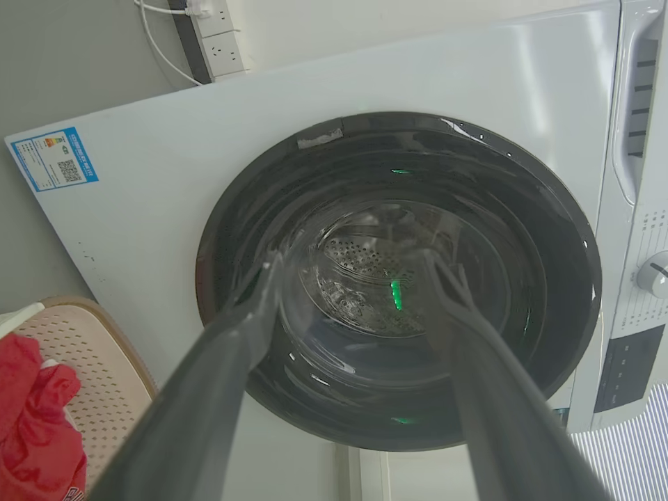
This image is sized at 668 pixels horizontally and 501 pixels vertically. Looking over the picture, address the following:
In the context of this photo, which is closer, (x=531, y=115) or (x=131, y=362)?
(x=531, y=115)

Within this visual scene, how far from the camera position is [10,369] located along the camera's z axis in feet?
1.374

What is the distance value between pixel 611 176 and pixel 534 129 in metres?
0.112

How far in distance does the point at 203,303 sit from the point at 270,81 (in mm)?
293

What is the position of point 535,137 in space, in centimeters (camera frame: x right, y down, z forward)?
(21.8, -12.2, 34.8)

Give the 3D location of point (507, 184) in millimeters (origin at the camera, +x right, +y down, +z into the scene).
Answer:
(176, -68, 332)

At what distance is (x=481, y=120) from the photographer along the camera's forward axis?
0.345 meters

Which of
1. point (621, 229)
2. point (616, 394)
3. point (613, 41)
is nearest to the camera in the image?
point (613, 41)

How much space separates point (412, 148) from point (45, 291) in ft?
1.814

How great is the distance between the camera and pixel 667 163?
1.134 ft

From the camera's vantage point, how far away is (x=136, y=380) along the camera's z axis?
1.530 ft

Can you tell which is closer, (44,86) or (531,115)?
(531,115)

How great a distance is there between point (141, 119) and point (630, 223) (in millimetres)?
613

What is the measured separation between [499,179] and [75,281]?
631 mm

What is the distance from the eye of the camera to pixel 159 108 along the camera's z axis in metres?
0.416

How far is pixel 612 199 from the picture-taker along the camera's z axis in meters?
0.371

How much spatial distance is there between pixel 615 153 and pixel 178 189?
52.7 centimetres

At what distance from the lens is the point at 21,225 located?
48.8 cm

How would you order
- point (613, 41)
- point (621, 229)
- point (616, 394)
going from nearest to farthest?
point (613, 41), point (621, 229), point (616, 394)

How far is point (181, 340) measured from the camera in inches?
22.21

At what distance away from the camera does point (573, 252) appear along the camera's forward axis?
338 mm

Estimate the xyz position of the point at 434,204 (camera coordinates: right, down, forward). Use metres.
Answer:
(0.112, -0.052, 0.371)
